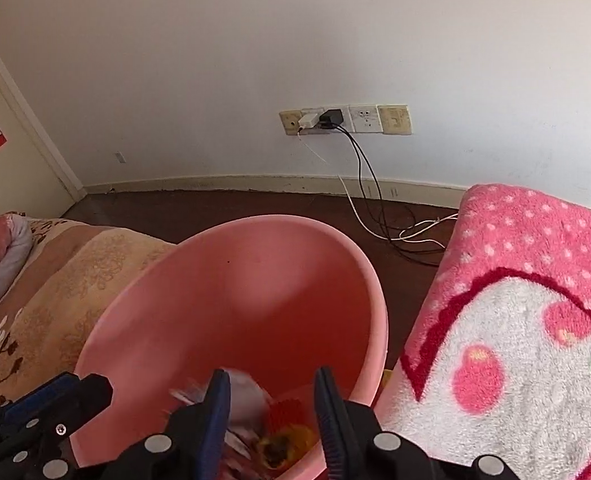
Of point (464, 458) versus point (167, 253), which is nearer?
point (464, 458)

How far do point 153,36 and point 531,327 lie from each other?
4.617 ft

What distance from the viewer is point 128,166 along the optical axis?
6.332ft

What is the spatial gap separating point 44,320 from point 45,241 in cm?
24.2

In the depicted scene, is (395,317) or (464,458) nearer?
(464,458)

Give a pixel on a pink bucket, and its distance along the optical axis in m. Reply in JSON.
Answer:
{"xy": [277, 270], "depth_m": 0.265}

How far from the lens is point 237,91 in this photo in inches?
43.63

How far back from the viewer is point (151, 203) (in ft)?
6.000

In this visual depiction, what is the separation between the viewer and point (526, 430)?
0.116 m

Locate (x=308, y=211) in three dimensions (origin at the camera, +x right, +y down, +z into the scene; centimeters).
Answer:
(4.4, -9.8, 120.4)

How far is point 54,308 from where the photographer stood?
29.8 centimetres

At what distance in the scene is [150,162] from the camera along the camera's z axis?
176.1cm

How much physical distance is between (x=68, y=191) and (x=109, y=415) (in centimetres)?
306.2

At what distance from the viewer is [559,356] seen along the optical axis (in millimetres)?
133

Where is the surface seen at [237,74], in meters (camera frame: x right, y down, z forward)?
(-0.183, -0.555, 1.054)

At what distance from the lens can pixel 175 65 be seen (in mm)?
1149

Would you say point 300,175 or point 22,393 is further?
point 300,175

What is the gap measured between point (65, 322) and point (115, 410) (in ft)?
0.378
